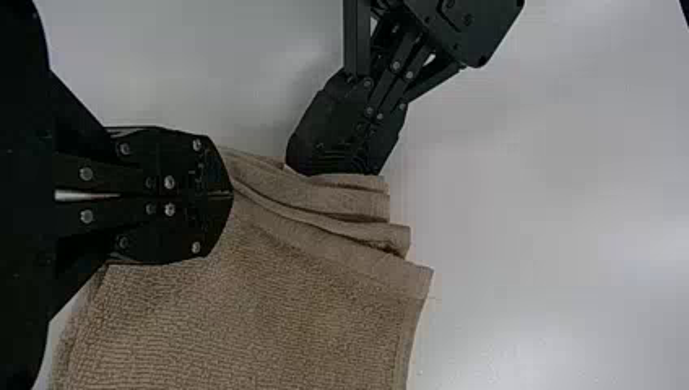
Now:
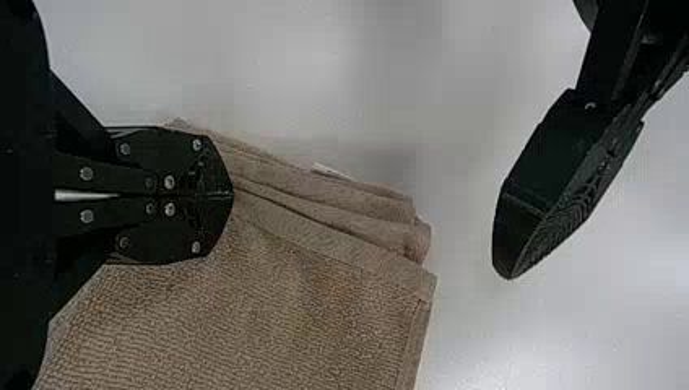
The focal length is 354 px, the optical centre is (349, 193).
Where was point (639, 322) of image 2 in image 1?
[610, 281]
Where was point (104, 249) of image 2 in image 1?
on the gripper
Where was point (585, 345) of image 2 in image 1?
[561, 304]
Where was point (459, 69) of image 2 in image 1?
hidden
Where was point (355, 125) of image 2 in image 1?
hidden
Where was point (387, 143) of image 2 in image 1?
hidden
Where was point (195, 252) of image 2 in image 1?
on the gripper
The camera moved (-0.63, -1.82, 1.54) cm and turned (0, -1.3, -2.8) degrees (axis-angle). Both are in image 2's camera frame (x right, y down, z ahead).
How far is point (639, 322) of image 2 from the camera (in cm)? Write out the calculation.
Match in image 1: (610, 281)
Lens distortion: small
With the camera's turn undone = (610, 281) rotated by (0, 1.3, 2.8) degrees = (618, 296)
Parallax in y = 296 - 322 = -26 px
Pixels from centre = 296 - 193 = 103 px
Depth = (focal length · move down - pixels from centre · move ahead) / parallax = (354 · (-1.82) - 103 · 1.54) / (-26) = (-644.28 - 158.62) / (-26) = -802.9 / (-26) = 30.9 cm
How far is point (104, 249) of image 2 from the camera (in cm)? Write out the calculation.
Match in image 1: it moves with the camera, so can't triangulate
Estimated depth ≈ 12.9 cm
